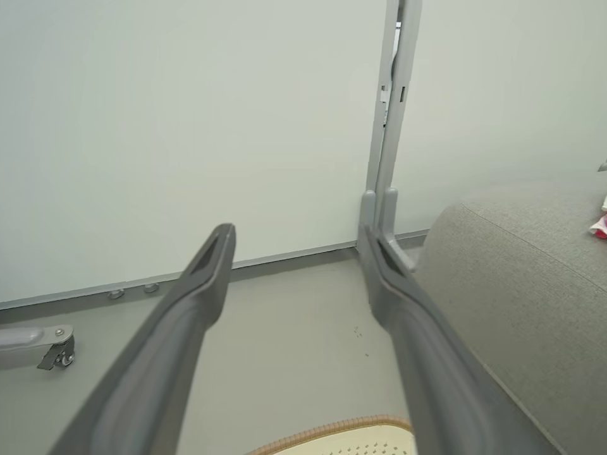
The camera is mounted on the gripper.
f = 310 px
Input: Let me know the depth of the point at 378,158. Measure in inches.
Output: 31.6 inches
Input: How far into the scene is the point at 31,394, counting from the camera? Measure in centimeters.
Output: 55.4 centimeters
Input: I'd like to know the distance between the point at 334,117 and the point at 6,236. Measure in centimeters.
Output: 73.3 centimeters
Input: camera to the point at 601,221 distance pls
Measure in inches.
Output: 17.5 inches
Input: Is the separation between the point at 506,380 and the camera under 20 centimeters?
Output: nope
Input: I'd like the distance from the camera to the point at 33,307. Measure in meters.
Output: 0.725 meters
